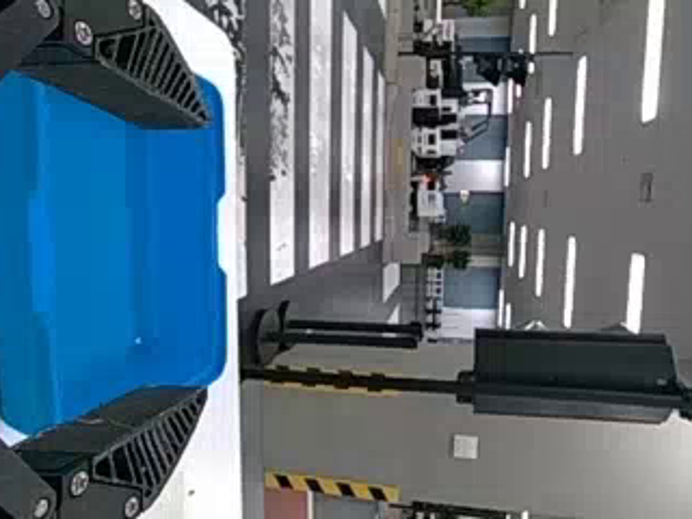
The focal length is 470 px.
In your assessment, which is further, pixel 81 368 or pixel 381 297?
pixel 381 297

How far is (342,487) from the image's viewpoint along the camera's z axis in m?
2.664

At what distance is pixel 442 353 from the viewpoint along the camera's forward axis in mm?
2955

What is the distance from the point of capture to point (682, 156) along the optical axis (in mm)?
3305

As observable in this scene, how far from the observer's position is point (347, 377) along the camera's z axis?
183.0 centimetres

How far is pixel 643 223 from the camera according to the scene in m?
3.937

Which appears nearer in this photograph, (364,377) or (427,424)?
(364,377)

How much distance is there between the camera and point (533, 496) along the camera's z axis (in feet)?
7.934

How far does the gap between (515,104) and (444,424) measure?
8538 millimetres

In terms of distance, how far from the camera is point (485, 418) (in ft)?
8.074

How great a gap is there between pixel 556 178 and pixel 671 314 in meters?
4.281

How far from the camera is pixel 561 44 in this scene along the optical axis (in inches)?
280.23

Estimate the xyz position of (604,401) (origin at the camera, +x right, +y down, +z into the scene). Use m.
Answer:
(0.915, 0.503, 1.592)

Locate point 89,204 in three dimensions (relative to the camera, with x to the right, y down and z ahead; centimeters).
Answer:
(-23.4, -5.1, 44.2)

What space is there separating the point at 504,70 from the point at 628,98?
2.310 metres

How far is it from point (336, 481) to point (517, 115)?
28.139 ft

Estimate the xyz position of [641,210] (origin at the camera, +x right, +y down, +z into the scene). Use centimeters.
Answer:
(263.4, -43.6, 398.5)

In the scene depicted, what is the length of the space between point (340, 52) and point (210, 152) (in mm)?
3987

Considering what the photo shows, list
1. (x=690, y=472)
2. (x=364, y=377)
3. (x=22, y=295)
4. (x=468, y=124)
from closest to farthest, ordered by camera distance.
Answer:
1. (x=22, y=295)
2. (x=364, y=377)
3. (x=690, y=472)
4. (x=468, y=124)

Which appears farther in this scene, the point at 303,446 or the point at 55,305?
the point at 303,446

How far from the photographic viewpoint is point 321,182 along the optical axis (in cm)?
375.9

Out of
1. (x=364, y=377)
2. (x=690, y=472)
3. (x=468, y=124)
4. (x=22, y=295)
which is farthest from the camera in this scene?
(x=468, y=124)

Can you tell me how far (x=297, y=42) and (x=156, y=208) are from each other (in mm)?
2916
